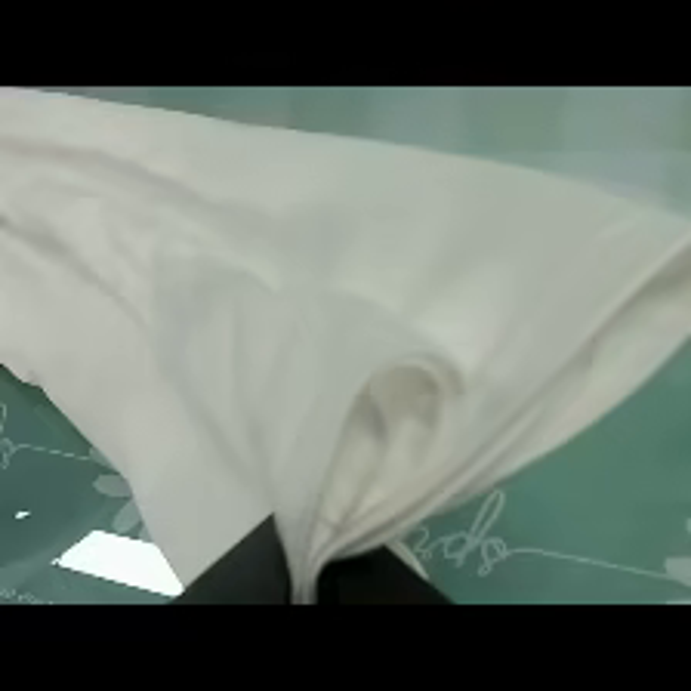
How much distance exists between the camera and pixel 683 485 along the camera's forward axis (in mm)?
298

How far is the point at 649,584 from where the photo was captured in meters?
0.315

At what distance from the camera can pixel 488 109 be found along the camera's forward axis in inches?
11.63

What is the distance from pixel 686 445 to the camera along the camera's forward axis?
0.294 m

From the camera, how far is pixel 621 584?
0.320m

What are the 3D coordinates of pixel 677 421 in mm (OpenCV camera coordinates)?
(155, 15, 291)

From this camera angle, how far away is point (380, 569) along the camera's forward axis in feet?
0.481

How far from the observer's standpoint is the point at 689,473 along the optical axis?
296mm

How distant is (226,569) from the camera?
146 mm

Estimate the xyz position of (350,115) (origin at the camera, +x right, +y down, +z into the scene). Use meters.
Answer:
(0.023, -0.122, 0.321)

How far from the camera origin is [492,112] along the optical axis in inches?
11.62
